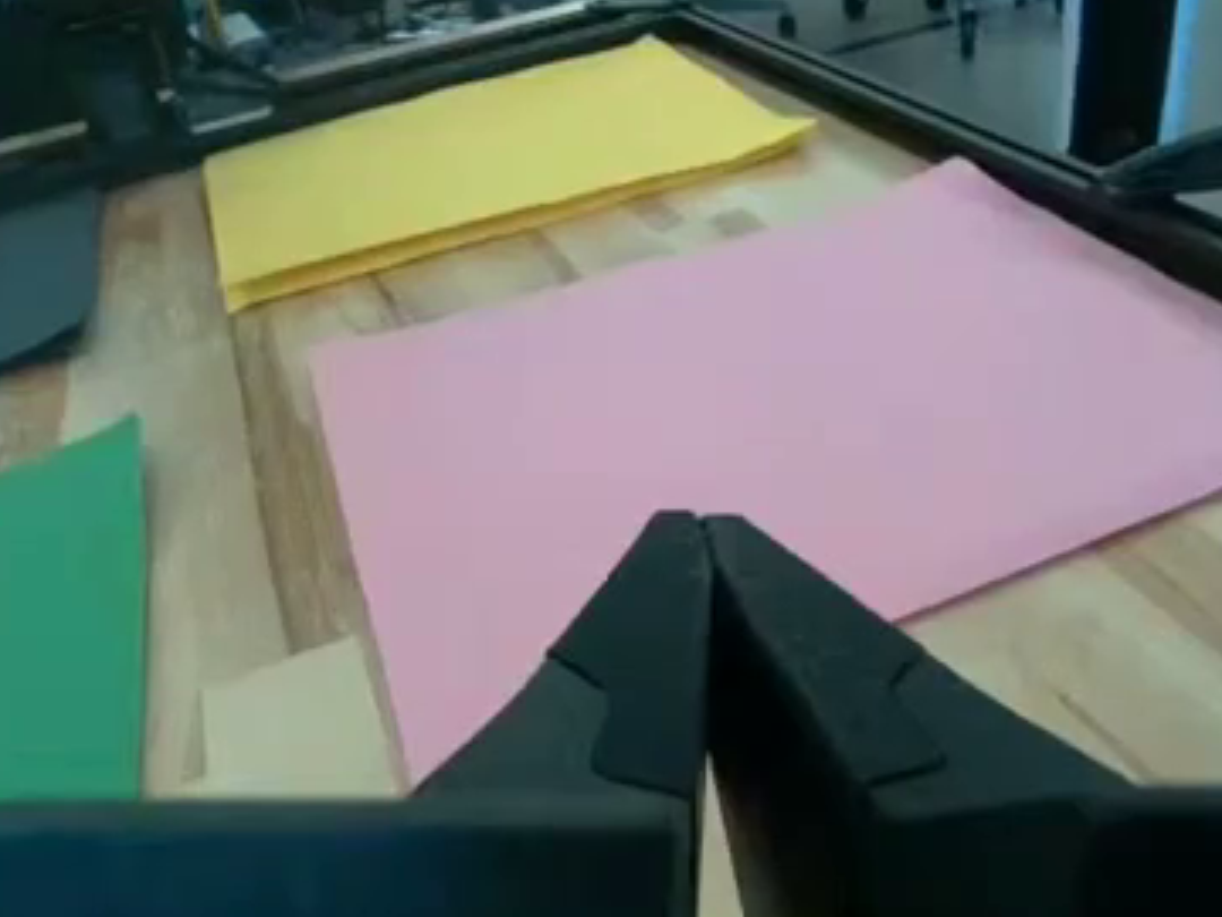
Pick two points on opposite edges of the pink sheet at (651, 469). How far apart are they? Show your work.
Physical span ≈ 29.8 cm
Opposite edges: (356, 566), (1191, 292)
Span in pixels = √((1191 - 356)² + (566 - 292)²) = 879 px
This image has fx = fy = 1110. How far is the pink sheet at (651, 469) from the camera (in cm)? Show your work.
Distance = focal length · physical span / span in pixels = 1110 · 29.8 / 879 = 37.6 cm
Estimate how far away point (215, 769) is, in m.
0.267
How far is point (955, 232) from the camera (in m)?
0.448
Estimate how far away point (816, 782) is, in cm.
6.8
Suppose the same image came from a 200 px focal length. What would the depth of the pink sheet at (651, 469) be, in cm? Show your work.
Distance = focal length · physical span / span in pixels = 200 · 29.8 / 879 = 6.8 cm
